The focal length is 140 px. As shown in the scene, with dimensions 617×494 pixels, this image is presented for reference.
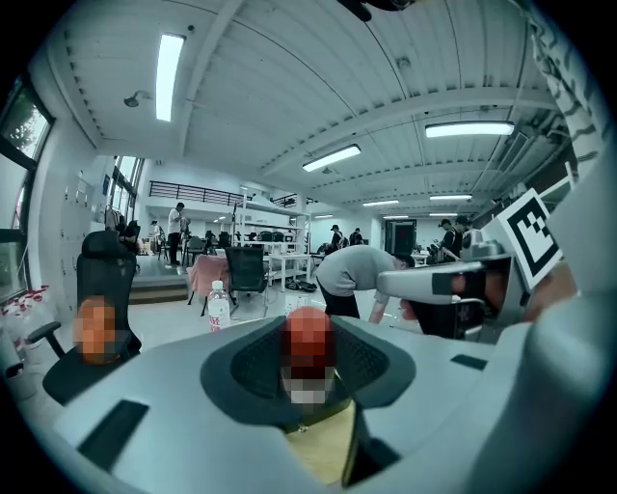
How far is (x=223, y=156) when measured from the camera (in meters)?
2.659

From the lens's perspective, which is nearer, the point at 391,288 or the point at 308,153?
the point at 391,288

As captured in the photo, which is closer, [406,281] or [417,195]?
[406,281]

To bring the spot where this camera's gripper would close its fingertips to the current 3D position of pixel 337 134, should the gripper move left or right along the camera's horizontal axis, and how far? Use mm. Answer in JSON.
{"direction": "right", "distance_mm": 440}

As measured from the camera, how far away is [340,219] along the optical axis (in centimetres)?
535.5

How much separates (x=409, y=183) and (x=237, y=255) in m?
4.663

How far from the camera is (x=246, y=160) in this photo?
292.6cm

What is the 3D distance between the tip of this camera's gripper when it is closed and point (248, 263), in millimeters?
1804

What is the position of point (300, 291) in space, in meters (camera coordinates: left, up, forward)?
(0.167, -0.949, 2.956)

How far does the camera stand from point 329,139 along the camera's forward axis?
6.519 ft

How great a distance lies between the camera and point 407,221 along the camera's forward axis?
5277 mm

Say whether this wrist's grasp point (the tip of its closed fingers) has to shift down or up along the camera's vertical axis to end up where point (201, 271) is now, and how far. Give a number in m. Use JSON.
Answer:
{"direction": "down", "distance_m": 0.269}

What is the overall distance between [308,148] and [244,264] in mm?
2182

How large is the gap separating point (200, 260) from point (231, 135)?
216.8cm

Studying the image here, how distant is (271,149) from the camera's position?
2.531m

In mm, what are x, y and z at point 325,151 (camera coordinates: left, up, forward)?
(-337, 1872, 2566)

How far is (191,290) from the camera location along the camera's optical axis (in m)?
2.239

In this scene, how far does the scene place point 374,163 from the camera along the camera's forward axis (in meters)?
2.855

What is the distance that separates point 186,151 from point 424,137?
14.729 feet

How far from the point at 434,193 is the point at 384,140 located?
3.463m

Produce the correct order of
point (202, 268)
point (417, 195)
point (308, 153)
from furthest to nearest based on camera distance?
1. point (417, 195)
2. point (308, 153)
3. point (202, 268)

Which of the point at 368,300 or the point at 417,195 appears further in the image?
the point at 417,195

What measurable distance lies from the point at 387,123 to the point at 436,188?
3356 mm

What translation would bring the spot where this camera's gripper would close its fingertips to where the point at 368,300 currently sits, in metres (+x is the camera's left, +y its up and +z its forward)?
(-1.219, -1.045, 2.617)

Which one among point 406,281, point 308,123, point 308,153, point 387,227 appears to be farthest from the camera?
point 387,227

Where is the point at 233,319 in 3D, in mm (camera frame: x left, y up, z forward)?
(998, -984, 1704)

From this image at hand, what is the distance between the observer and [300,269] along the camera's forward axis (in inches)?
166.34
